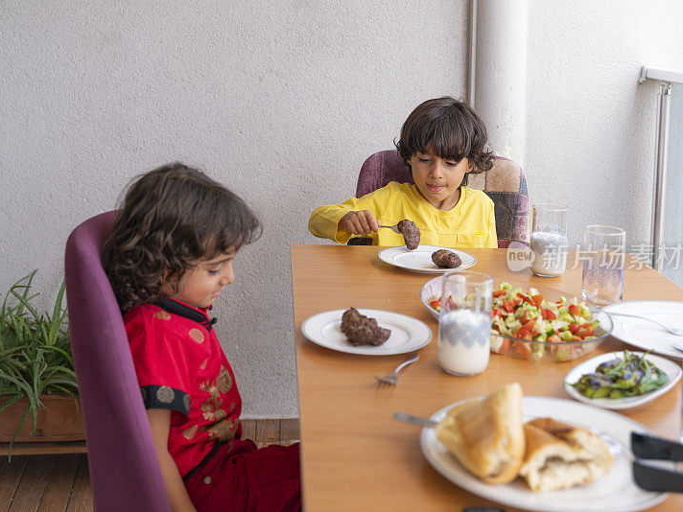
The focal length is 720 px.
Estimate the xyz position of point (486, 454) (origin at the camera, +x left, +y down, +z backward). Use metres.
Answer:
(-0.16, 0.22, -0.79)

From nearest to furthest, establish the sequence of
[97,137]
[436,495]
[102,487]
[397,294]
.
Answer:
[436,495]
[102,487]
[397,294]
[97,137]

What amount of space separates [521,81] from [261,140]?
100 cm

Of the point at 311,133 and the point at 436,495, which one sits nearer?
the point at 436,495

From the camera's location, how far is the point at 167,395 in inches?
47.9

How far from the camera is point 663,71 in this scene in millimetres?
2750

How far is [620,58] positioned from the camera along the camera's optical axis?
2.83m

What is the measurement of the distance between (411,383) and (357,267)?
2.34 ft

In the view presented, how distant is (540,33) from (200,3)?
50.7 inches

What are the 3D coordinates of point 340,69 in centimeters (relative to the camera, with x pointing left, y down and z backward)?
(1, -69, -268)

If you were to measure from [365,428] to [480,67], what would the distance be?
2018 mm

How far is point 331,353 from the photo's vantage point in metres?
1.24

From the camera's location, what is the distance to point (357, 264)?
183cm

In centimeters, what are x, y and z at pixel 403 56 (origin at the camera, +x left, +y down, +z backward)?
(-23, -75, -271)

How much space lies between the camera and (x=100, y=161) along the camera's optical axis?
2.64m

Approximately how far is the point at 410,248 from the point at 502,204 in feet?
2.14

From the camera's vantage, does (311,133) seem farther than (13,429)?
Yes

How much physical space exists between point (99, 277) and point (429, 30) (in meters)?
2.01

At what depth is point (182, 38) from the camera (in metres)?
2.60

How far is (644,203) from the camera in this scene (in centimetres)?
297

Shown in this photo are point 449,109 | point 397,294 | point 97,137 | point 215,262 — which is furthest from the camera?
point 97,137

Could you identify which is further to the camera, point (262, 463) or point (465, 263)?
point (465, 263)

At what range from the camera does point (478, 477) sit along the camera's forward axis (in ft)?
2.67
